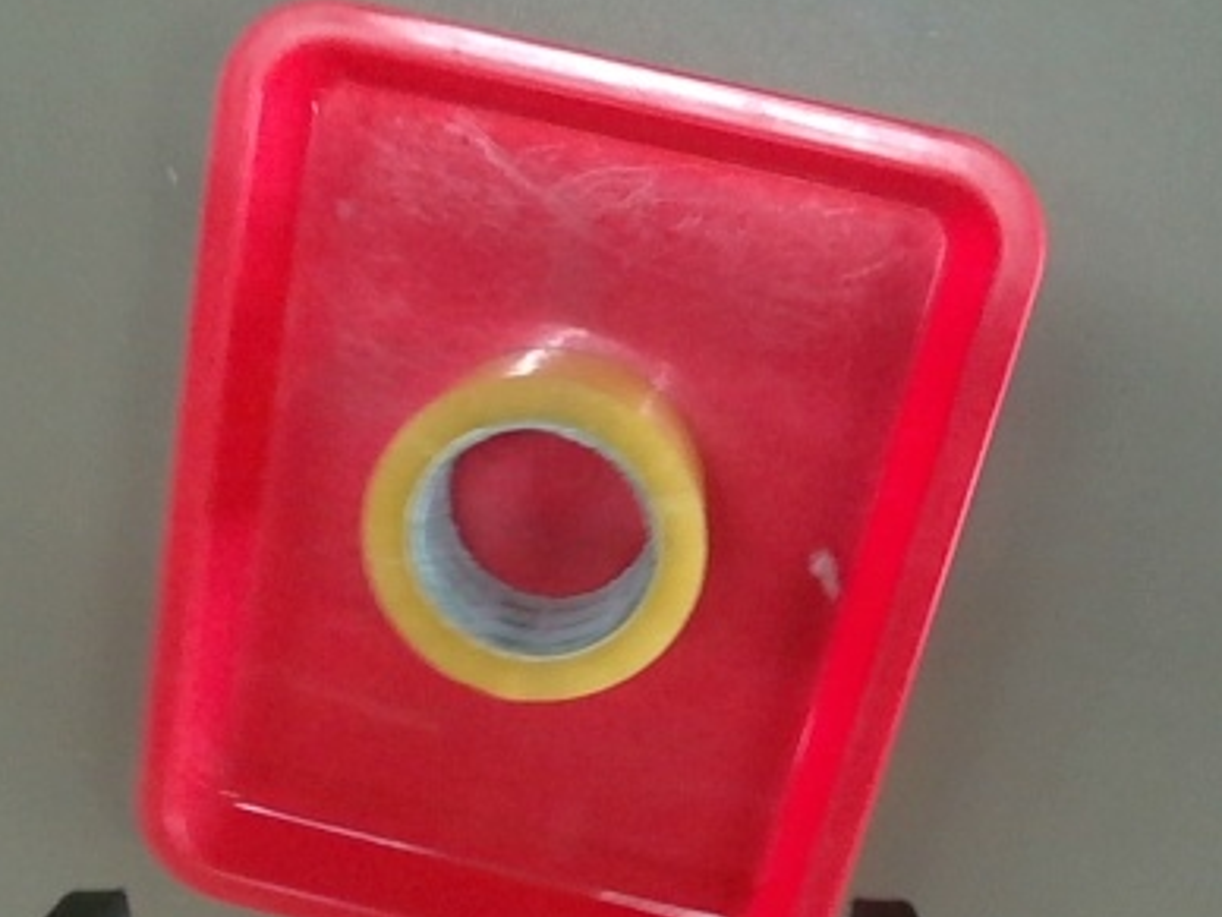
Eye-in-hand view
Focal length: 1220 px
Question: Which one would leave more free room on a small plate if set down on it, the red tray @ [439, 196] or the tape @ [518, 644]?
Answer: The tape.

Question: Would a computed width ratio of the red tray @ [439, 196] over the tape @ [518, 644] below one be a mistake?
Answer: Yes.

